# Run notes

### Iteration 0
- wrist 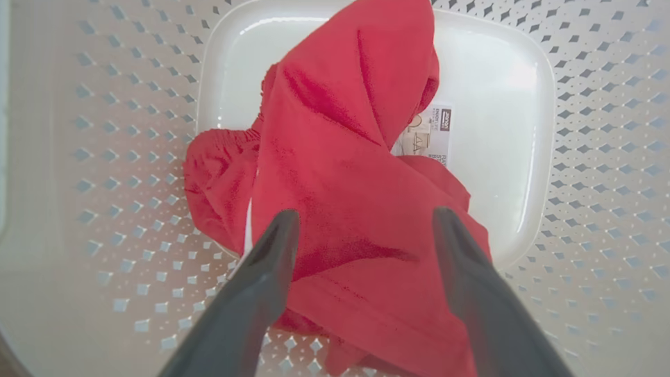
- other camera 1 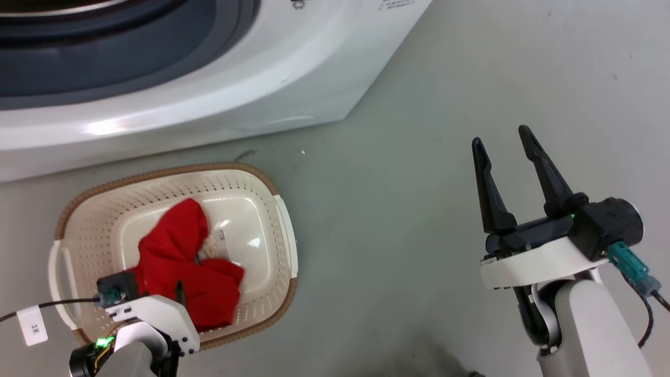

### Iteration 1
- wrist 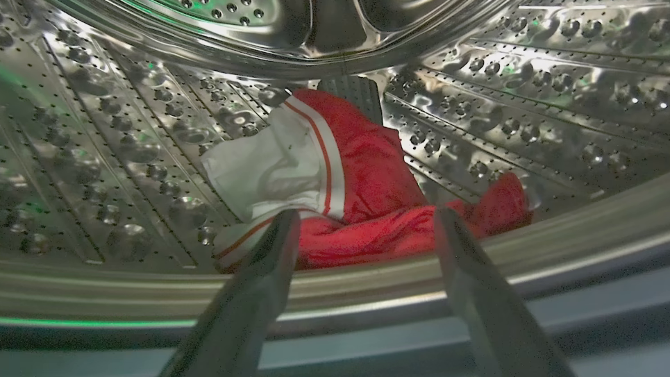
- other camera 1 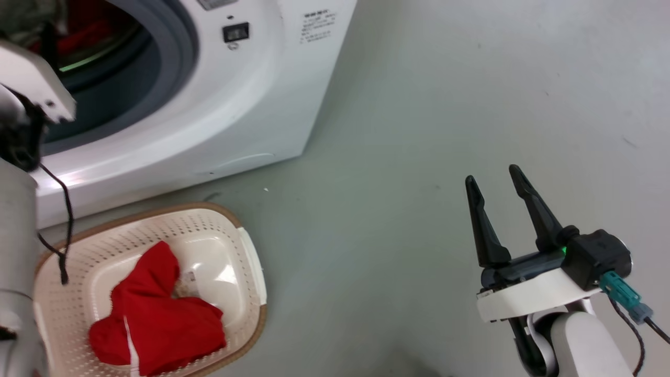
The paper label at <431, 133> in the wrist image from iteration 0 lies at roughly 265 millimetres from the camera.
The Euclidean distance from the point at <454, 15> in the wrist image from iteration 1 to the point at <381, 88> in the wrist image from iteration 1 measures 103 millimetres.
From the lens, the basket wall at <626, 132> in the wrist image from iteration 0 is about 193 millimetres away.
